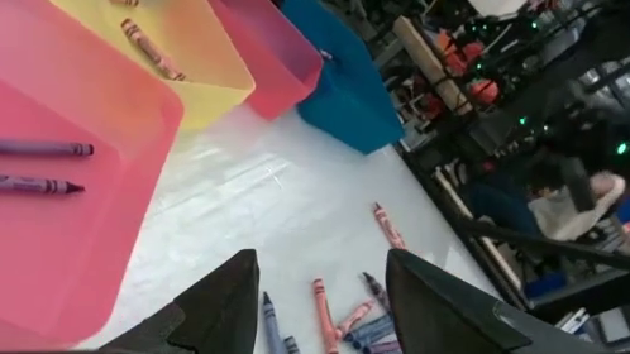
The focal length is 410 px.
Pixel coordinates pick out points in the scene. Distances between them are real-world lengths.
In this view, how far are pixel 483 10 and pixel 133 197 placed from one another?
3.975 metres

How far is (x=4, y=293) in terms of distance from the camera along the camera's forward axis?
0.631 feet

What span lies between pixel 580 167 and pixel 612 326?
3960 millimetres

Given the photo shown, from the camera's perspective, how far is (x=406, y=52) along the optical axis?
2799 millimetres

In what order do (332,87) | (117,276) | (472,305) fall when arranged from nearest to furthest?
(472,305) → (117,276) → (332,87)

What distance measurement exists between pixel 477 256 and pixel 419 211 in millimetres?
184

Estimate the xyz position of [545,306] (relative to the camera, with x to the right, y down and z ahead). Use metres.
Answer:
(0.437, 0.247, 0.796)

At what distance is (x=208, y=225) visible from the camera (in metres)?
0.336

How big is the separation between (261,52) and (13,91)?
254 mm

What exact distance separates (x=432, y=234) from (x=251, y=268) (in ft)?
2.270

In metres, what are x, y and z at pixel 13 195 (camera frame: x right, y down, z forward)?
(-0.176, 0.010, 0.224)

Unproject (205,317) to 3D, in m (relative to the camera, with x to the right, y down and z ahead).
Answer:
(-0.018, 0.024, 0.066)

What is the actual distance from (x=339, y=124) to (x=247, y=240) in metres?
0.314

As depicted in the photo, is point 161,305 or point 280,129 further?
point 280,129

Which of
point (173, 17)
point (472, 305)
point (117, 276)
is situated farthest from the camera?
point (173, 17)

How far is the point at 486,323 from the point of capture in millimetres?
67

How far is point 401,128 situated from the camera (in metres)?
0.686

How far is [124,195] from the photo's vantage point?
0.837ft

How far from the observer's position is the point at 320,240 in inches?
18.01

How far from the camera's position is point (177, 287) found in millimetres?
278

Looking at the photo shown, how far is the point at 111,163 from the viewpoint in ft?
0.959

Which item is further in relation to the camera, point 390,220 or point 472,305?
point 390,220
